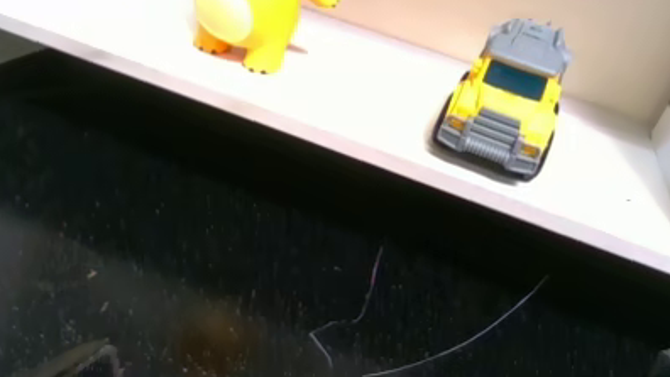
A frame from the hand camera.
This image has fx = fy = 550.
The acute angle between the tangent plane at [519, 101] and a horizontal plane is 31 degrees.
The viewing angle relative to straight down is 56 degrees.
